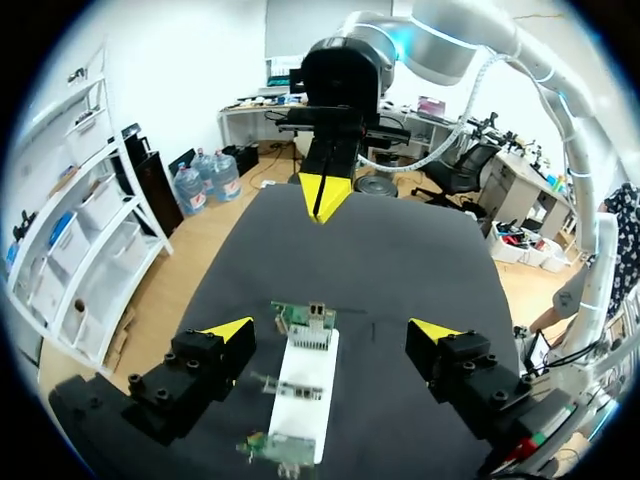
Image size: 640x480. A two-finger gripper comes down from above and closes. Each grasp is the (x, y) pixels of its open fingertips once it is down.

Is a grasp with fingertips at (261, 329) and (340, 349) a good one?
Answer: No

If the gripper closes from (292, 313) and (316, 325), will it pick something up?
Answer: No

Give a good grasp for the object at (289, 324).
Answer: [[272, 303], [339, 335]]

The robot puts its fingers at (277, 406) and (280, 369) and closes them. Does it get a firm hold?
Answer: Yes

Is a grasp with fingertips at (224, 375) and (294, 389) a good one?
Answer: No

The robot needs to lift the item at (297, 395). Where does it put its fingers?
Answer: [[292, 405], [296, 375]]

